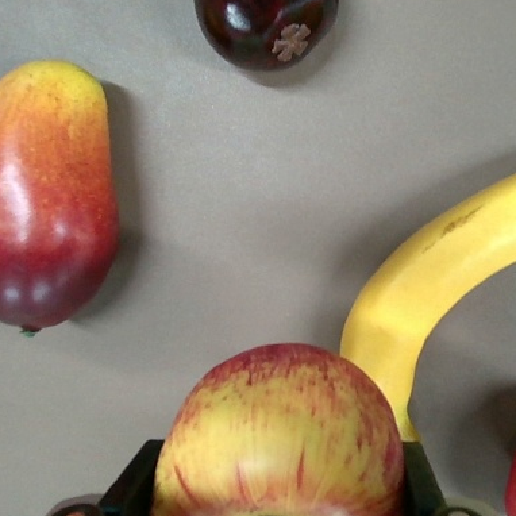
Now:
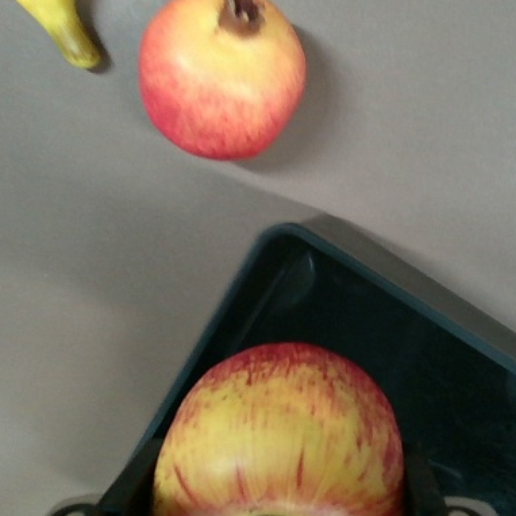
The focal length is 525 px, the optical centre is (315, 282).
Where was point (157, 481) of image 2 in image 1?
on the gripper
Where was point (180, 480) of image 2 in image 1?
moved
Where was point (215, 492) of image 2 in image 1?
moved
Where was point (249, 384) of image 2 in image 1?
moved
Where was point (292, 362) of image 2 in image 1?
moved
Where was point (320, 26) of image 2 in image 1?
out of view
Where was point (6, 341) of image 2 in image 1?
out of view
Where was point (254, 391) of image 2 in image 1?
moved
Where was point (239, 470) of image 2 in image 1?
moved
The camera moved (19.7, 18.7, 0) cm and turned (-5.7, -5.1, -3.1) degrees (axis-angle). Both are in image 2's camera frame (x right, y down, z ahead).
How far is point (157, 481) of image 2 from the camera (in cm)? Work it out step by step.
Same point in image 1: it moves with the camera, so can't triangulate
Depth by eye ≈ 12.8 cm
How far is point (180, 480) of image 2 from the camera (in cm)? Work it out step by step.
Same point in image 1: it moved, so can't triangulate
Depth by eye ≈ 12.1 cm
